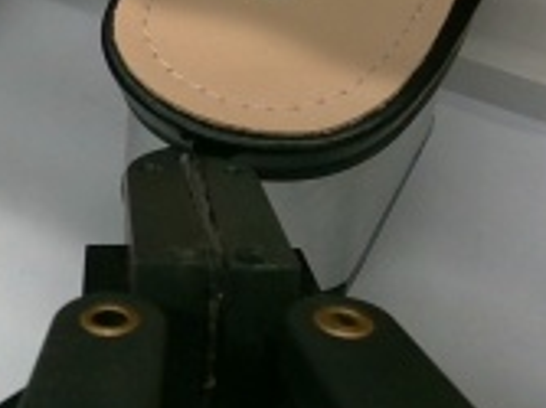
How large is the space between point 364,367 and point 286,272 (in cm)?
1.2

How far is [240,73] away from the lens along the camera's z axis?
0.093 meters

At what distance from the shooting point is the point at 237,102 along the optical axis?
0.296 feet

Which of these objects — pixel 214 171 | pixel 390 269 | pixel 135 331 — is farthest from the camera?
pixel 390 269

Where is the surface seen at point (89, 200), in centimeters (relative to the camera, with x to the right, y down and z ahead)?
(-4.3, -0.1, 16.1)

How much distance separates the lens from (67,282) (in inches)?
6.00

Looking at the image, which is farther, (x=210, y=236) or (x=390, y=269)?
(x=390, y=269)

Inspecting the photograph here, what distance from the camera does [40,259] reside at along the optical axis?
0.506 feet

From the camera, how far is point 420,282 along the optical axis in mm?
157

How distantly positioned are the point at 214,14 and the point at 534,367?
9.6 cm

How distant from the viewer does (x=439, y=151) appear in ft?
0.558

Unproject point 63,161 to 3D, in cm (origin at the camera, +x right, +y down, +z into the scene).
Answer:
(-5.0, -1.0, 16.5)

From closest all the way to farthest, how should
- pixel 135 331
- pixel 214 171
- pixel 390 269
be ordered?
pixel 135 331, pixel 214 171, pixel 390 269

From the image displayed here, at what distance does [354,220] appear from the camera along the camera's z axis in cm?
11.9

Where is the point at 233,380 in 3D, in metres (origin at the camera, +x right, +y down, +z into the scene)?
(-0.004, 0.018, 0.075)

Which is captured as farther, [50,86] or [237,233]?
[50,86]

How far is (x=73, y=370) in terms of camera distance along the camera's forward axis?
0.059m

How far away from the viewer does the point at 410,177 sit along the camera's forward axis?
167mm

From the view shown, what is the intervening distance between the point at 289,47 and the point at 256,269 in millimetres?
38

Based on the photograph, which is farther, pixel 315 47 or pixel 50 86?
pixel 50 86

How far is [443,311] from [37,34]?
12.0cm

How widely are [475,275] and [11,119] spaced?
11.2cm
